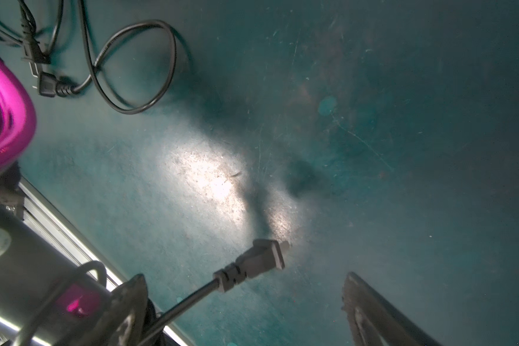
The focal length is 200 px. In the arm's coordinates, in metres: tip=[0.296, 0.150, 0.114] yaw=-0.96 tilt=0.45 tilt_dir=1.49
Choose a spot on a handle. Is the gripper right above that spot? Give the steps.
Handle: at (29, 276)
Going straight down, the gripper lands at: (280, 209)
Error right in the image ≈ -0.089 m
Error up in the image ≈ 0.007 m, ignoring height (the point only appears below the landing spot because of the viewpoint)
Image right, in the arm's axes = (cos(yaw), sin(yaw)) = (cos(-0.96), sin(-0.96)) = (0.574, -0.819)
Image up, in the arm's axes = (-sin(yaw), cos(yaw)) = (0.819, 0.574)
Move = error right · image right + error up · image up = -0.089 · (0.574, -0.819) + 0.007 · (0.819, 0.574) = (-0.045, 0.077) m
New position = tip + move = (0.296, 0.150) + (-0.045, 0.077) = (0.251, 0.227) m
Distance to move = √((-0.045)² + 0.077²) = 0.089 m
Lined up (within 0.02 m)? 0.089 ≥ 0.02, so no
